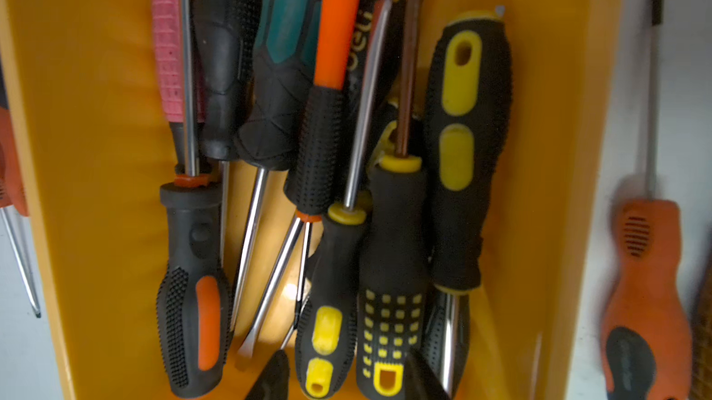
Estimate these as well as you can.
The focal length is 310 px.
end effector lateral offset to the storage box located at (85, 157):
9.3 centimeters left
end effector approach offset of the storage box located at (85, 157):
4.0 centimeters
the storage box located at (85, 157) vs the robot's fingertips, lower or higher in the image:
higher
